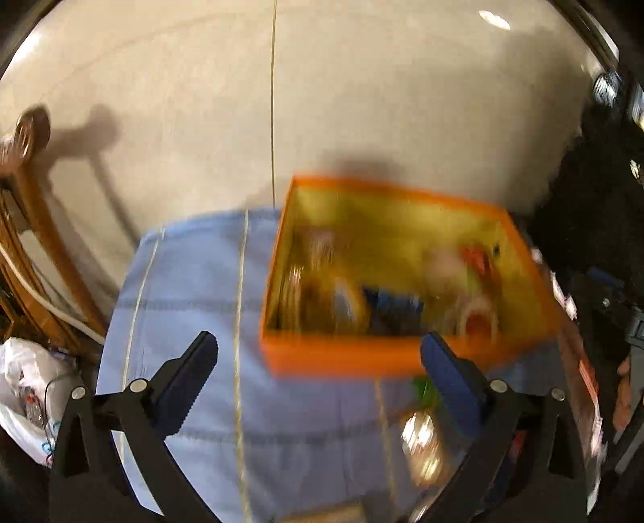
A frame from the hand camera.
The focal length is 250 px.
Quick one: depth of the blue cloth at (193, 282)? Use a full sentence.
The range from the camera to the blue cloth at (193, 282) is 0.311 metres.

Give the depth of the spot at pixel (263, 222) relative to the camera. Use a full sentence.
The range from the camera to the spot at pixel (263, 222) is 0.345 metres.

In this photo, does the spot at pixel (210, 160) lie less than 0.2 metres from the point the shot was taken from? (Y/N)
N

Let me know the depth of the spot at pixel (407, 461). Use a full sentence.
Looking through the camera, the spot at pixel (407, 461) is about 0.192 metres away.

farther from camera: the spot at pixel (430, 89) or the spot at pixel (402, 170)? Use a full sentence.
Comparing the spot at pixel (402, 170) and the spot at pixel (430, 89), the more distant object is the spot at pixel (402, 170).

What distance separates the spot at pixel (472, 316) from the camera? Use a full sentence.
The depth at the spot at pixel (472, 316) is 0.278 metres.

